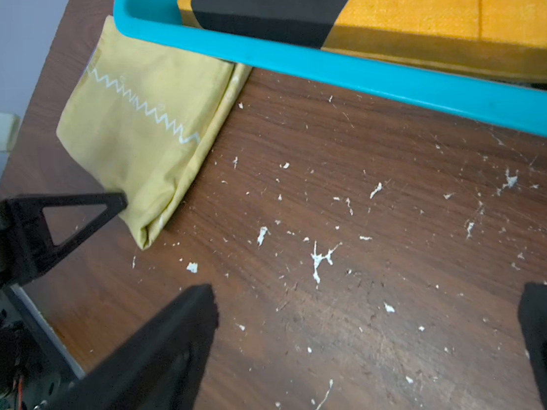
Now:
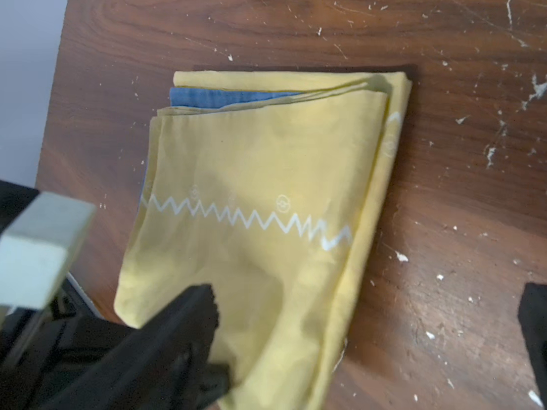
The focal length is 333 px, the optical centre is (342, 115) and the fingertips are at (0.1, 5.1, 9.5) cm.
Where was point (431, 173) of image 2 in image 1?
[420, 237]
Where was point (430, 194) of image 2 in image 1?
[417, 255]
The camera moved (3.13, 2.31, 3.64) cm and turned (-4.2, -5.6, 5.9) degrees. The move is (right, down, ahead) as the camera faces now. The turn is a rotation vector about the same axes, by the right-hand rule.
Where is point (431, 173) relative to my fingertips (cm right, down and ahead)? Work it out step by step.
Same point in image 1: (420, 237)
Lens distortion: small
Without the rotation = (420, 237) rotated by (4.2, 5.6, -5.9) degrees = (464, 203)
Shift in x = 464 - 431 = 33 px
Pixels from centre = 464 - 342 = 122 px
Depth = (focal length · move right - pixels from centre · move ahead) / shift = (333 · 3.13 - 122 · 3.64) / 33 = (1042.29 - 444.08) / 33 = 598.21 / 33 = 18.1 cm
Right of the camera ≈ 4.8 cm
Down from the camera ≈ 2.9 cm
From the fingertips = (right, down, depth) - fingertips = (4.8, 2.9, 18.1) - (0.1, 5.1, 9.5) = (4.7, -2.2, 8.6) cm
Would the fingertips close on that exact spot? no
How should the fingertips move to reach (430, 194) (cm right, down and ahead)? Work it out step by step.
Same point in image 1: (417, 255)
Lens distortion: small
Without the rotation = (417, 255) rotated by (4.2, 5.6, -5.9) degrees = (462, 221)
Shift in x = 462 - 430 = 32 px
Pixels from centre = 462 - 342 = 120 px
Depth = (focal length · move right - pixels from centre · move ahead) / shift = (333 · 3.13 - 120 · 3.64) / 32 = (1042.29 - 436.8) / 32 = 605.49 / 32 = 18.9 cm
Right of the camera ≈ 4.9 cm
Down from the camera ≈ 4.1 cm
From the fingertips = (right, down, depth) - fingertips = (4.9, 4.1, 18.9) - (0.1, 5.1, 9.5) = (4.8, -1.0, 9.4) cm
Would the fingertips close on that exact spot? no
